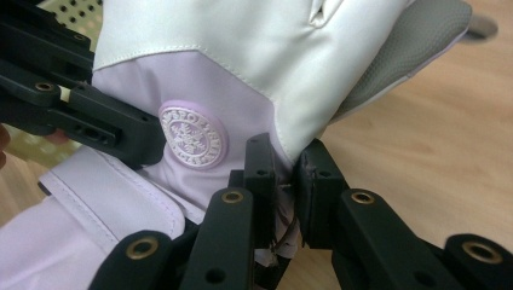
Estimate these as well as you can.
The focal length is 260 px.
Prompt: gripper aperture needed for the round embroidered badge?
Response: 2.1 centimeters

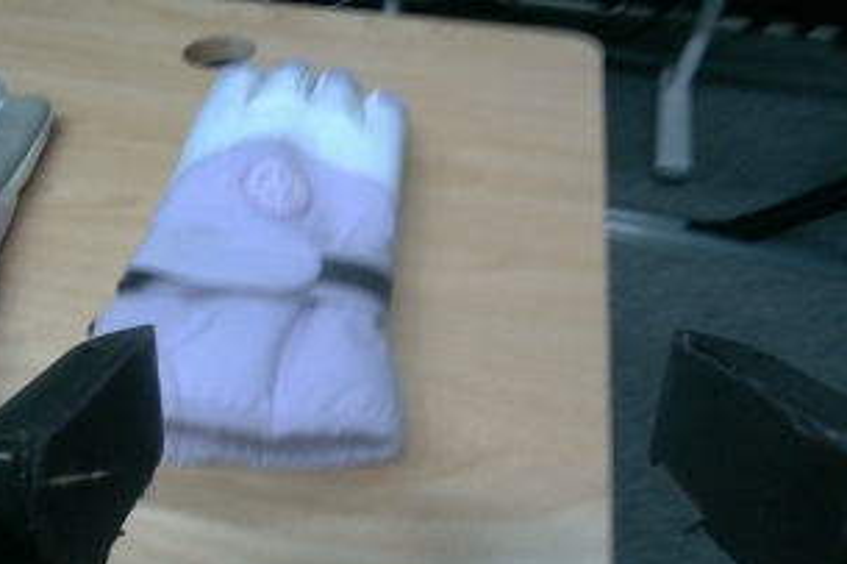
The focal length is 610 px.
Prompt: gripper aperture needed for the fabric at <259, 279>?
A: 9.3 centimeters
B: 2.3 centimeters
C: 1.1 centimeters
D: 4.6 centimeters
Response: A

